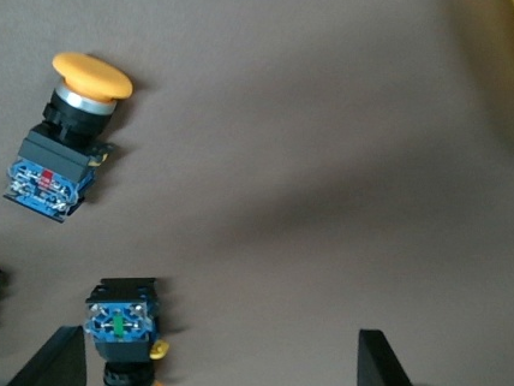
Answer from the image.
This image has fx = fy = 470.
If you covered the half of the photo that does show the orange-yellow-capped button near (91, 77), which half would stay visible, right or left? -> right
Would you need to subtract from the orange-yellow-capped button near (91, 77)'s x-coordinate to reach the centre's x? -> no
